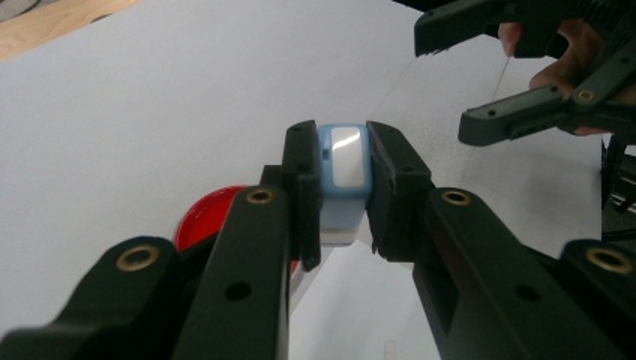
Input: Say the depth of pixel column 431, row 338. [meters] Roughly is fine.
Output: About 0.19 m.
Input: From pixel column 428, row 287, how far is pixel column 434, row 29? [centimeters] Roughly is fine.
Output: Approximately 15 cm.
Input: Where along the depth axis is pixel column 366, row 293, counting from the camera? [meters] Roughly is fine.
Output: Roughly 0.20 m.
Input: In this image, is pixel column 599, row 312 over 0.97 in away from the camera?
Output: yep
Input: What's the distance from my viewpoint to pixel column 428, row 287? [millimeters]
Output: It's 81 mm away.
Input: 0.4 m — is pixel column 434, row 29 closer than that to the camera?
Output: yep
